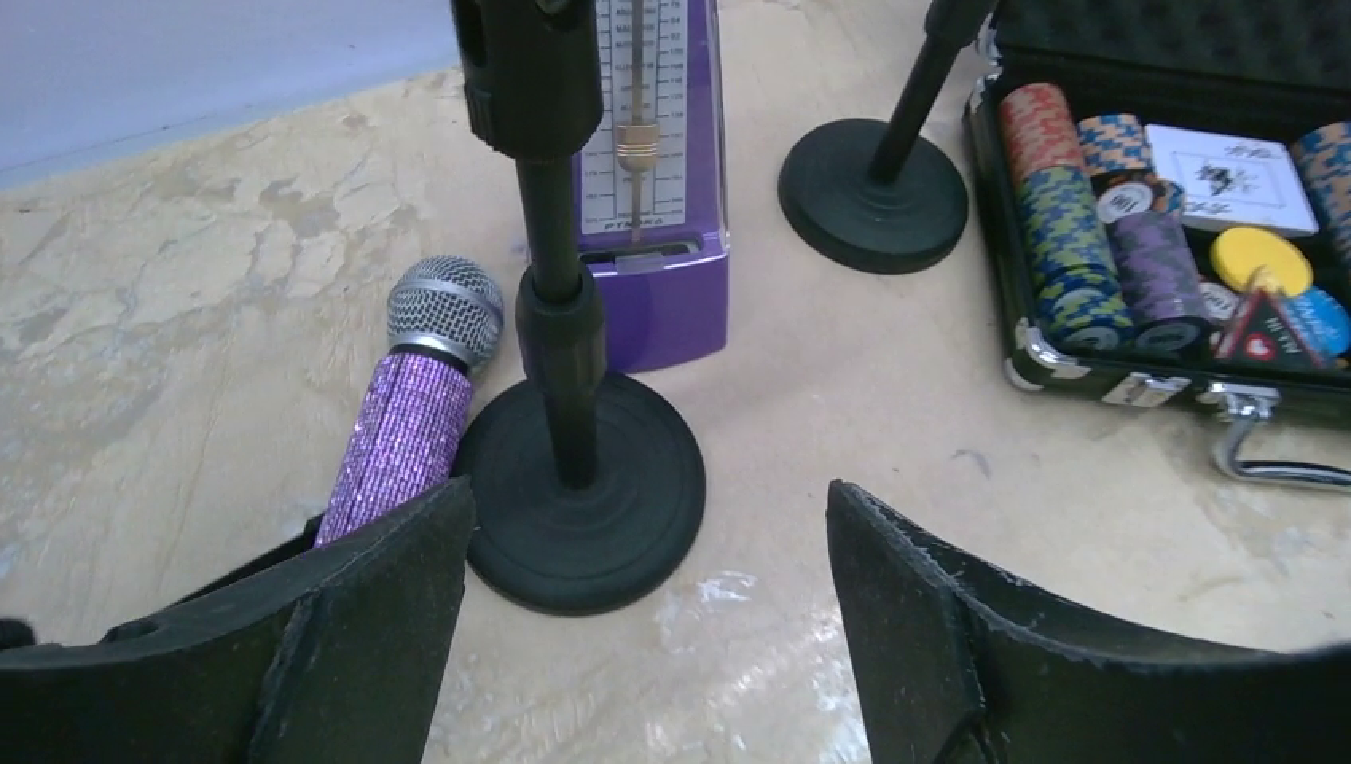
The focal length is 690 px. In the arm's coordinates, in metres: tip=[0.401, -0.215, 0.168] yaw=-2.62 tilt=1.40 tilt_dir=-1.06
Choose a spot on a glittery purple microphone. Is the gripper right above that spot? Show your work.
Glittery purple microphone: at (407, 422)
Where the gripper would land: (636, 642)
Offset right in the picture ≈ -0.092 m
Offset up in the picture ≈ 0.070 m
Picture right, in the arm's axes = (cos(yaw), sin(yaw)) = (cos(-2.62), sin(-2.62)) = (-0.867, -0.498)
Picture up, in the arm's axes = (-sin(yaw), cos(yaw)) = (0.498, -0.867)
Move = offset right × picture right + offset up × picture up = -0.092 × (-0.867, -0.498) + 0.070 × (0.498, -0.867) = (0.115, -0.015) m
New position = tip + move = (0.401, -0.215) + (0.115, -0.015) = (0.516, -0.230) m
Length of the move = √(0.115² + (-0.015)²) = 0.116 m
Lined up (within 0.02 m)? 0.116 ≥ 0.02, so no
